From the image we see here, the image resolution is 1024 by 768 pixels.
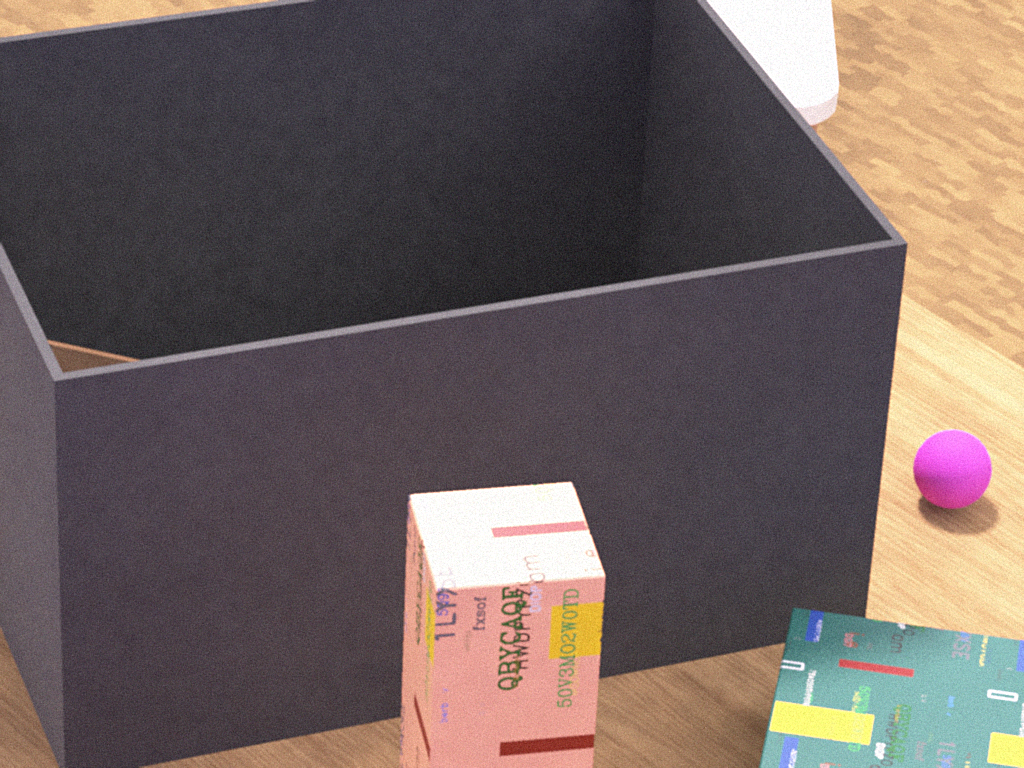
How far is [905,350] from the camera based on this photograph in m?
2.156

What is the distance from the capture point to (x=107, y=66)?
1.976 m

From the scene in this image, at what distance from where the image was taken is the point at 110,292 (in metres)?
2.049

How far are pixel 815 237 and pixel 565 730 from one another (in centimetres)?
35.7

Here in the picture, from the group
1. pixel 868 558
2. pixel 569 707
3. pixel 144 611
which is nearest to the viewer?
pixel 569 707

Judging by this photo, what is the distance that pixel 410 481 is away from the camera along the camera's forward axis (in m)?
1.801

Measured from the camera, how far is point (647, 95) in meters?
2.098

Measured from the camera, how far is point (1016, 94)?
4197 mm

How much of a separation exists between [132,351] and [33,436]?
1.015ft

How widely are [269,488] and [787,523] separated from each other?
0.267 metres

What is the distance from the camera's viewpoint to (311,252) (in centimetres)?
207.9

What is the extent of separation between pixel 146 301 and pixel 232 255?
0.050 metres

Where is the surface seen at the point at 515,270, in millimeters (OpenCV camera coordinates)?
(2, -60, 2131)

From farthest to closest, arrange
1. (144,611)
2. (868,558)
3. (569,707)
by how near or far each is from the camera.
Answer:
(868,558) > (144,611) > (569,707)

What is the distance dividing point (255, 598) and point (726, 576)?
23.6cm

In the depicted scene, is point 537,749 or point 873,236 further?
point 873,236

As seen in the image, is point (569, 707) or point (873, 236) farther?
point (873, 236)

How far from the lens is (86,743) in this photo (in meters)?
1.818

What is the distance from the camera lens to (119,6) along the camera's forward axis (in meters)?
4.277

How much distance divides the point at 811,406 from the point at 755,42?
58.40 inches

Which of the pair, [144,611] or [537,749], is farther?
[144,611]

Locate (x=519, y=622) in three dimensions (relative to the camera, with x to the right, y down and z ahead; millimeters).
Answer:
(3, 97, 1622)

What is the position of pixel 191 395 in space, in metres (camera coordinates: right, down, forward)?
(-0.139, 0.005, 1.733)
